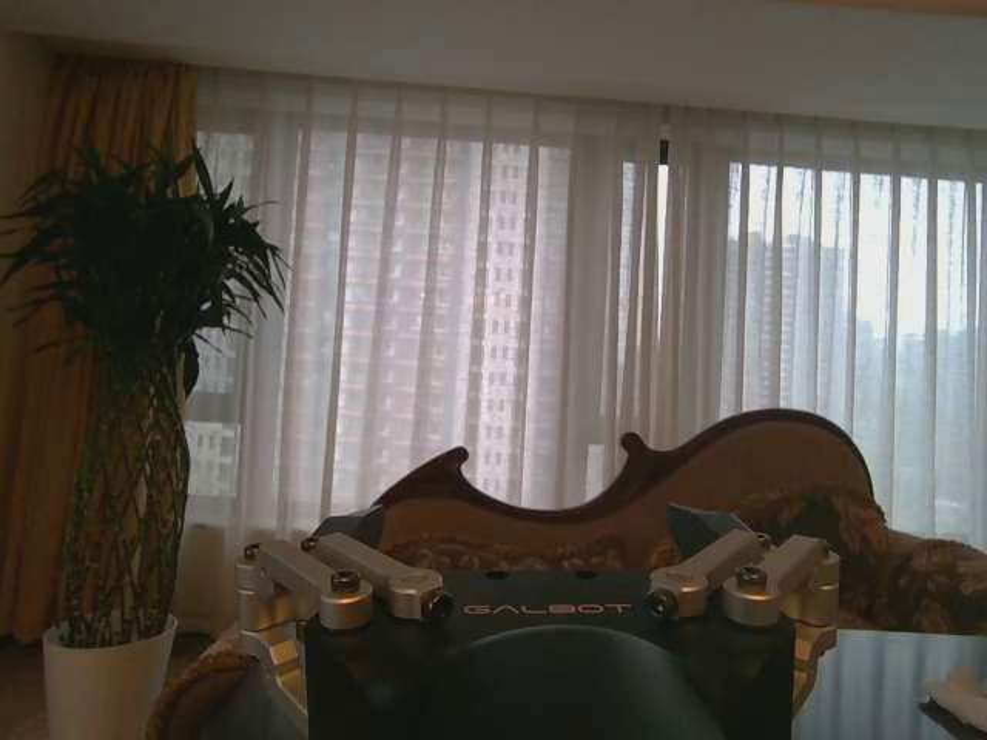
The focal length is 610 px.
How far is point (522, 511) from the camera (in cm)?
192.0
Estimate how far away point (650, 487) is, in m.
1.958
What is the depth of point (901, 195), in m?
2.709
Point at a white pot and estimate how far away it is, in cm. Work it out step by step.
Pixel: (107, 680)
Edges: (45, 677), (164, 677)
Apparent span = 164 - 45 = 119 px
Actual span ≈ 30.9 cm
Depth = focal length · actual span / apparent span = 610 · 30.9 / 119 = 158.4 cm
